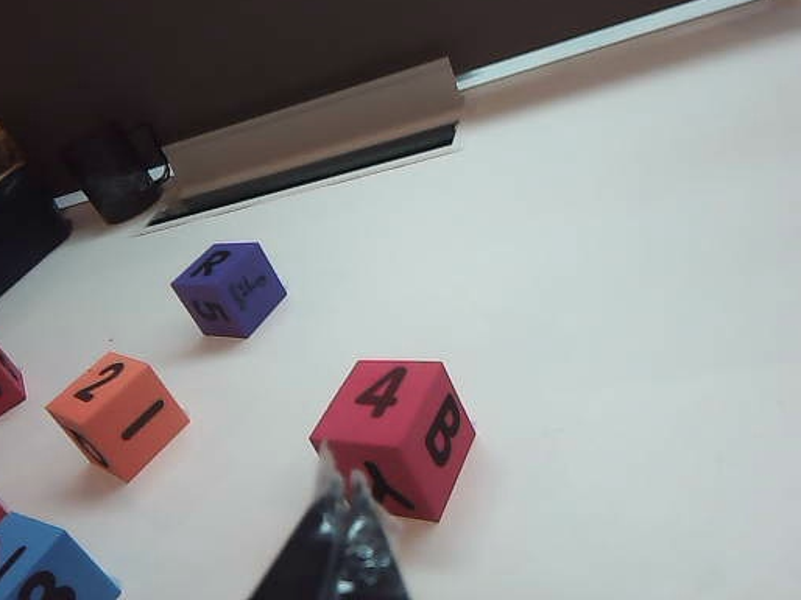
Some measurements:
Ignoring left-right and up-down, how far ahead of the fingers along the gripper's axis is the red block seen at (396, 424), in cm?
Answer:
15.6 cm
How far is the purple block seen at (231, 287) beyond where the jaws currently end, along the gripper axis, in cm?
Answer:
34.3 cm
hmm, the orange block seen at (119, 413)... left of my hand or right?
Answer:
left
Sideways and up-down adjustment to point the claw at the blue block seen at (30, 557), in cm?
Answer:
16.8 cm left / 21.9 cm down
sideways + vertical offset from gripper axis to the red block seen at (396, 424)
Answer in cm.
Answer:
0.1 cm left / 15.5 cm down
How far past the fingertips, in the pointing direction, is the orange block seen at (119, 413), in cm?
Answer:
23.5 cm
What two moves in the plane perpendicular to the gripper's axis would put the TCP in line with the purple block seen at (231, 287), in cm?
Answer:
12.7 cm left / 22.1 cm down
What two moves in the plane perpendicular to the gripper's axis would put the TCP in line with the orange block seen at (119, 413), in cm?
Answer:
16.9 cm left / 23.4 cm down
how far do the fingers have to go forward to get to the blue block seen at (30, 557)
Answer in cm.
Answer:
13.2 cm
